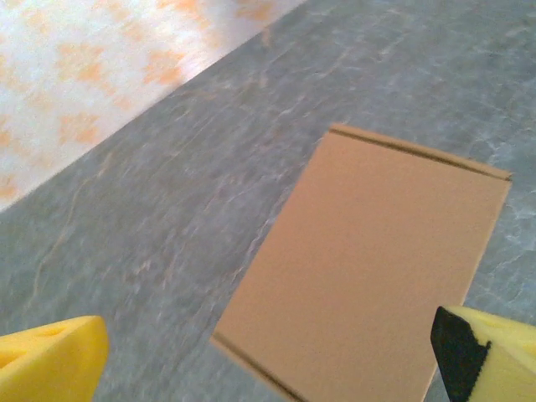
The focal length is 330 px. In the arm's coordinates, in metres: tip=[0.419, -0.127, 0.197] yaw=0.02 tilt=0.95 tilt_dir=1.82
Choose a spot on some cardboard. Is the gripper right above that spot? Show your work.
Cardboard: pixel (378, 236)
Spot straight below the gripper: (338, 347)
Error right in the picture ≈ 0.036 m
Error up in the picture ≈ 0.071 m
Picture right, in the arm's axes = (cos(yaw), sin(yaw)) = (cos(0.02), sin(0.02)) = (1.000, 0.020)
Picture up, in the arm's axes = (-sin(yaw), cos(yaw)) = (-0.020, 1.000)
Move = error right * picture right + error up * picture up = 0.036 * (1.000, 0.020) + 0.071 * (-0.020, 1.000) = (0.035, 0.072) m
Target = tip + move = (0.419, -0.127) + (0.035, 0.072) = (0.454, -0.055) m
Length of the move = sqrt(0.035^2 + 0.072^2) = 0.080 m
Lined up (within 0.02 m)? 0.080 >= 0.02, so no
